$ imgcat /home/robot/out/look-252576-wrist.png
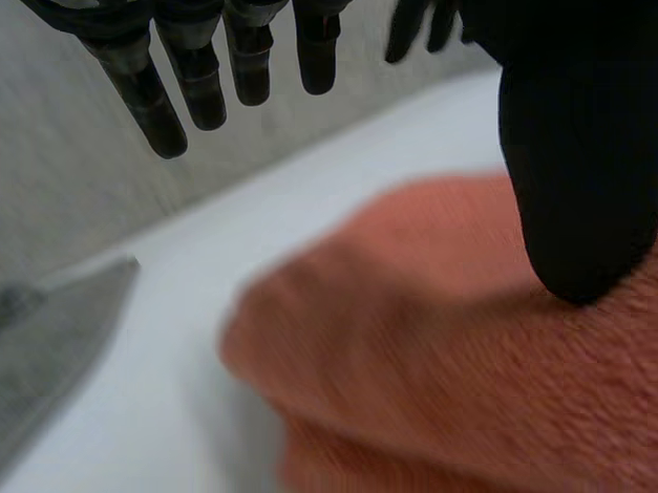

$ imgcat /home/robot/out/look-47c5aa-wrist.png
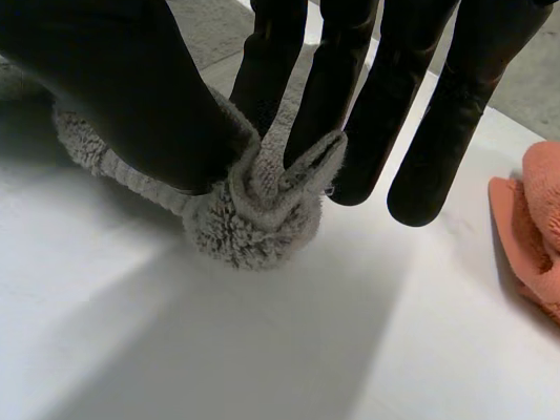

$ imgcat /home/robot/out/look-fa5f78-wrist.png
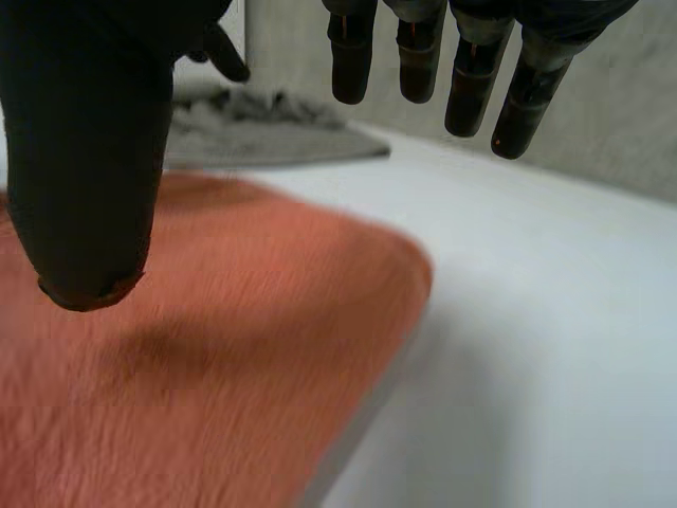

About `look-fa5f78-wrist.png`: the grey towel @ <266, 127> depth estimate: 556 millimeters
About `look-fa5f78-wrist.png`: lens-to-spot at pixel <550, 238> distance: 369 millimeters
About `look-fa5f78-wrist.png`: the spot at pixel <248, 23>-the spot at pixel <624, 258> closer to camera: The spot at pixel <624, 258>
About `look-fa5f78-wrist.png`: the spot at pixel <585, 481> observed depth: 160 millimeters
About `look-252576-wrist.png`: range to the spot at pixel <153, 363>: 268 millimeters
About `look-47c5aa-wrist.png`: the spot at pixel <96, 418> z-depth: 109 millimeters
